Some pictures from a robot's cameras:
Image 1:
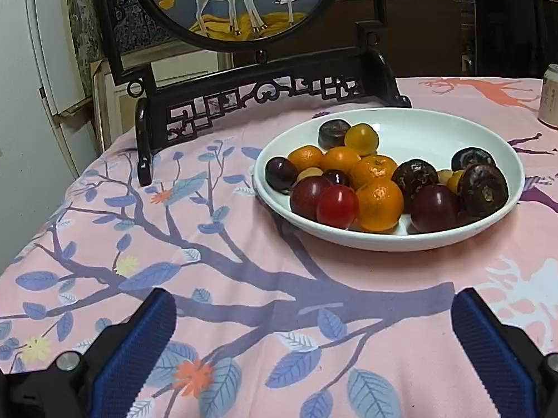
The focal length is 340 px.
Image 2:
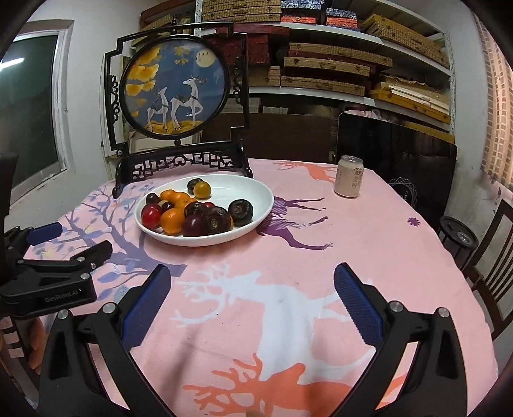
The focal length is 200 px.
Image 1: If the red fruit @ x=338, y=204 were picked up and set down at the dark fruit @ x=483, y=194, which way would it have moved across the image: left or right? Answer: right
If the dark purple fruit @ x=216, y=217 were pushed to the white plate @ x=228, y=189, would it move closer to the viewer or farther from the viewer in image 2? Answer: farther
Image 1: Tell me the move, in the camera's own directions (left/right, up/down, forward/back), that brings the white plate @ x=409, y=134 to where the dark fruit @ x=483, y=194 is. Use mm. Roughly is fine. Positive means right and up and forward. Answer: [+5, -71, -173]
